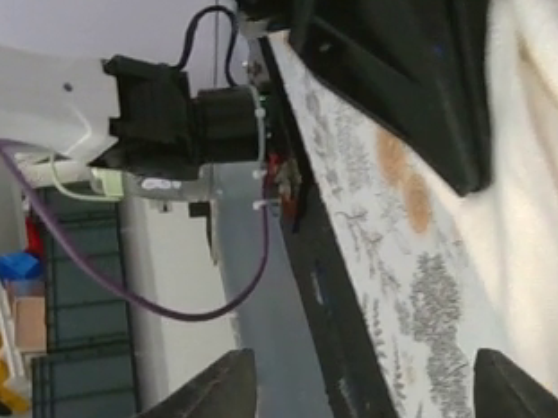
Q: At what distance from the camera does point (490, 149) appear?
1: 26.6 inches
2: 46.0 inches
3: 8.9 inches
4: 15.4 inches
A: 3
Q: Please verify whether the lens is less than 220 inches from point (122, 223).
1: Yes
2: No
A: 1
Q: I want to know how far point (277, 338) is from the camera.
1: 49.6 inches
2: 27.9 inches
A: 2
